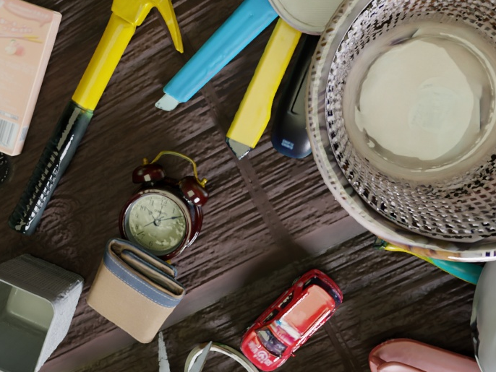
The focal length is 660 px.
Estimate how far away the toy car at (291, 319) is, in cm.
67.3
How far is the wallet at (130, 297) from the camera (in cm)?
67.7
